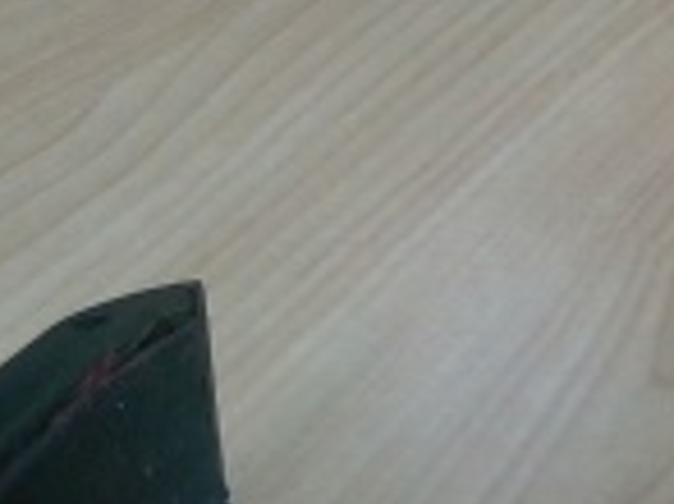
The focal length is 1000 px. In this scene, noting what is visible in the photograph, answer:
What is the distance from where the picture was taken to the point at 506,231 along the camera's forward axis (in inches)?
7.16

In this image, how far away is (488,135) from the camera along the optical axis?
200 mm

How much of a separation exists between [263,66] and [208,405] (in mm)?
137

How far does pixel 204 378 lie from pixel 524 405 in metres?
0.074

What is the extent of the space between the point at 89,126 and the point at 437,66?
72 millimetres

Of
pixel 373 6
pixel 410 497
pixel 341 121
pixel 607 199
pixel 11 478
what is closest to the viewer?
pixel 11 478

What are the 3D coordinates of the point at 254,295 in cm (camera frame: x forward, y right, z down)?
(18.1, -1.3, 0.8)

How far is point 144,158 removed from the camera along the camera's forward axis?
209 mm

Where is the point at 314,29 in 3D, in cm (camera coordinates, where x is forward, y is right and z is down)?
(22.9, -0.4, -4.9)

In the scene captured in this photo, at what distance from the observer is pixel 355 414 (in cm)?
16.2

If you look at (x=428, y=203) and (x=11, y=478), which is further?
(x=428, y=203)

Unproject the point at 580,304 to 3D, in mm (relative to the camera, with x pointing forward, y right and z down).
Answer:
(168, 42, 9)

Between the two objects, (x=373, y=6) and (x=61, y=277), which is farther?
(x=373, y=6)

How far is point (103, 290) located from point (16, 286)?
1.5cm

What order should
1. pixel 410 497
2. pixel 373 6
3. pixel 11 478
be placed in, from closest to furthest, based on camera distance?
pixel 11 478 → pixel 410 497 → pixel 373 6

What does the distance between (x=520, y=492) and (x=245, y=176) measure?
0.284ft

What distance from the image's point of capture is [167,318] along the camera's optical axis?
0.092m

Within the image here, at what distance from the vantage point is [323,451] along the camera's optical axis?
15.8 cm

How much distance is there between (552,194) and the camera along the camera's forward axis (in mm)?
186

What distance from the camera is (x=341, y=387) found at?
6.52 inches

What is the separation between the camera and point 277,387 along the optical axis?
0.168m

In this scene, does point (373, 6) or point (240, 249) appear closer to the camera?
point (240, 249)
